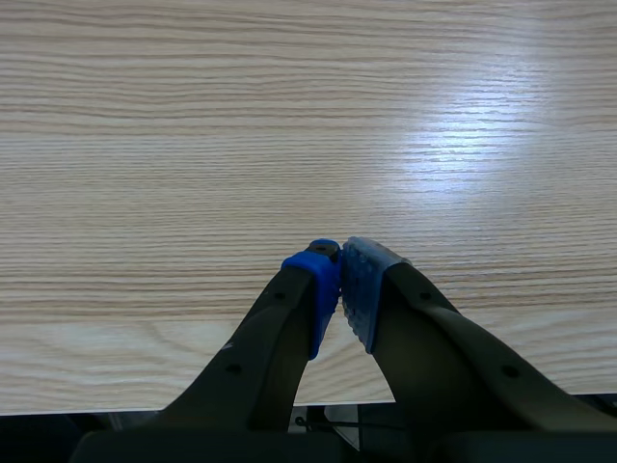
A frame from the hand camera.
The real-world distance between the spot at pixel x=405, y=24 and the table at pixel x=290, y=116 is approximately 3.1 in.
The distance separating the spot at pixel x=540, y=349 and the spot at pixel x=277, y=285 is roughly 5.0 in.
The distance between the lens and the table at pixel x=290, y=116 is 7.1 in.
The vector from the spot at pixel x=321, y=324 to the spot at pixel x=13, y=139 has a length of 6.7 in.
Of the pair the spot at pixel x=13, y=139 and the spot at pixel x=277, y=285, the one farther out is the spot at pixel x=13, y=139.
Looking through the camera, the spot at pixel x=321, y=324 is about 4.4 in away.
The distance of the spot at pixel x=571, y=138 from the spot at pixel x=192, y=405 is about 8.0 in.
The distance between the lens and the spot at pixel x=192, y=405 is 2.3 in.
